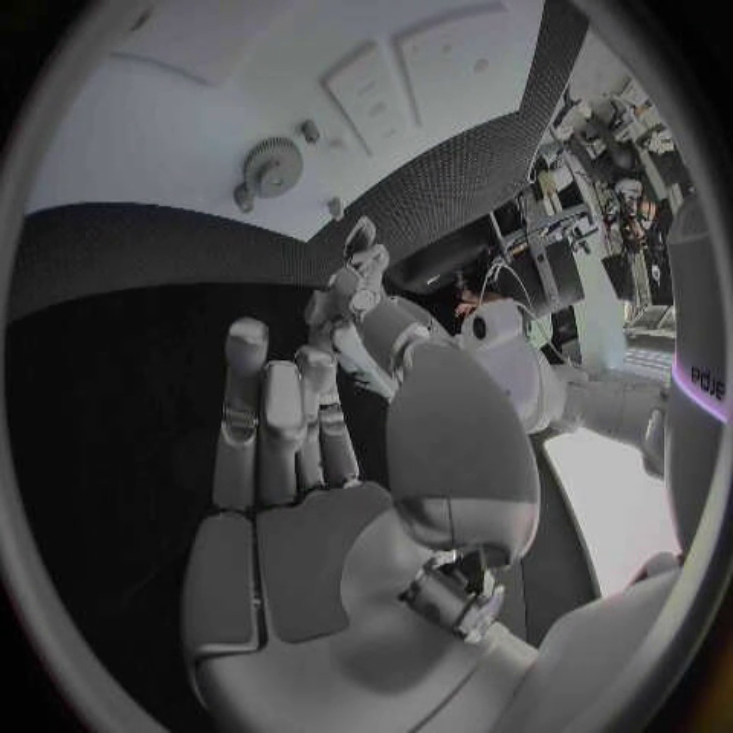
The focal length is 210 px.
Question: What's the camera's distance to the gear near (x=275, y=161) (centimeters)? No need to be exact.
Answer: About 15 centimeters

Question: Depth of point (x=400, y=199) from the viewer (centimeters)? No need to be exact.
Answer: About 33 centimeters

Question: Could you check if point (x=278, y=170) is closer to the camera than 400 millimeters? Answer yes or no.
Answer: Yes

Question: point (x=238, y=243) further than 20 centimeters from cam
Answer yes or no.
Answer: Yes

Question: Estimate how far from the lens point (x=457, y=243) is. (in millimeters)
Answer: About 1127 millimeters

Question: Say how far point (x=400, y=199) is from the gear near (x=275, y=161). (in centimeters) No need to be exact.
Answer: About 25 centimeters

